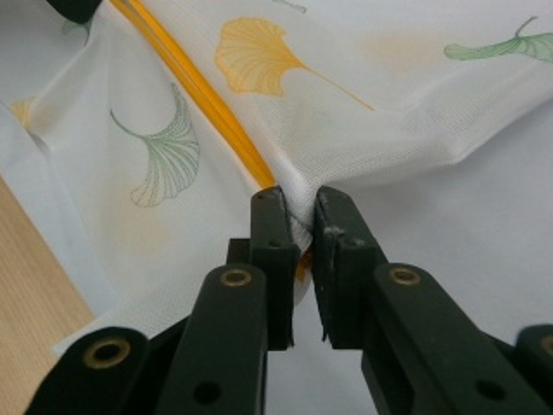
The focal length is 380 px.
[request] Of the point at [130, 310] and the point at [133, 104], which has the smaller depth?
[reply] point at [130, 310]
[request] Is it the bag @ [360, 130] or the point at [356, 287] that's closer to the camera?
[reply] point at [356, 287]
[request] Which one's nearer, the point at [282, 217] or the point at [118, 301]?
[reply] point at [282, 217]
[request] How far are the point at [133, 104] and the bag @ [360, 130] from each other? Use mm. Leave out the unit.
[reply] 124
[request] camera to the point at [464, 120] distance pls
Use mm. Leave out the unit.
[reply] 163
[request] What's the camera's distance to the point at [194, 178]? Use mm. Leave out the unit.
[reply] 182
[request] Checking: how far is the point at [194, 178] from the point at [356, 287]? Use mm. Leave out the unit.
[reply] 123
